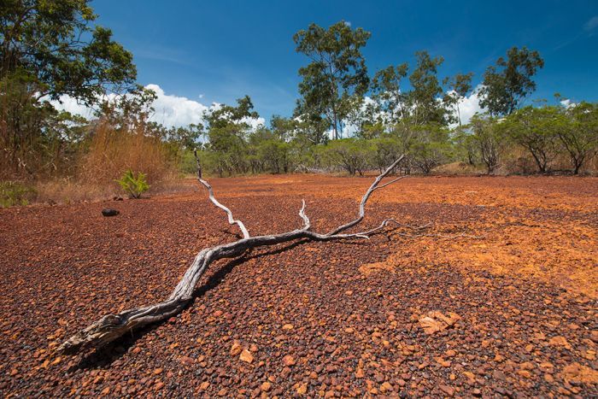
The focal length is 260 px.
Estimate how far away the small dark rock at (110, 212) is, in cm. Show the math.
Opposite edges: (101, 212), (119, 212)
Physical size ≈ 23.1 cm
Size in pixels = 119 - 101 = 18 px
Depth = focal length × physical size / size in pixels = 260 × 23.1 / 18 = 333.7 cm
